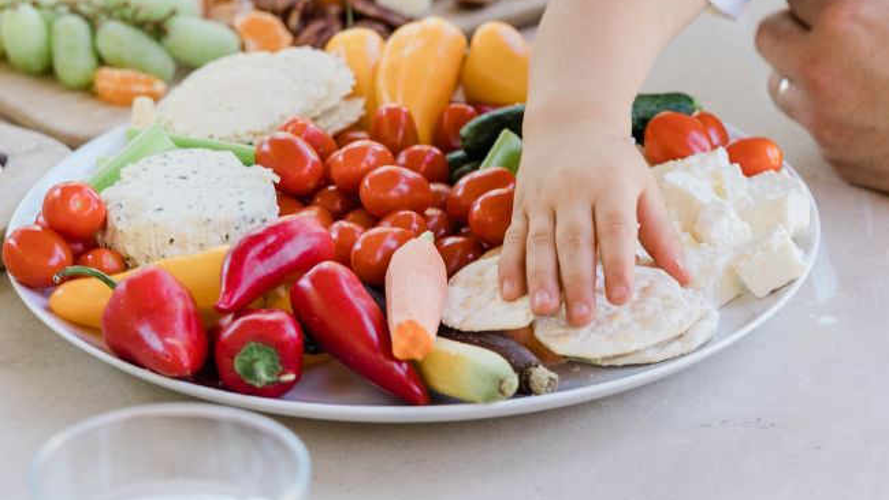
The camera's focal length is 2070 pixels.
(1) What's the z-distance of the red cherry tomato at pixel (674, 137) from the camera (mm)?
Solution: roughly 934 millimeters
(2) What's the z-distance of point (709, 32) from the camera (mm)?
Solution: roughly 1206 millimeters
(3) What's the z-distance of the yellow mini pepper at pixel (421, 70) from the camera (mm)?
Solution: roughly 1023 millimeters
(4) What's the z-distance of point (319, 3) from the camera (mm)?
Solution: roughly 1198 millimeters
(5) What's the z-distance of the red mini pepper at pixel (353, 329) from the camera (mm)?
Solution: roughly 792 millimeters
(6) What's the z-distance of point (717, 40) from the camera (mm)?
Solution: roughly 1194 millimeters
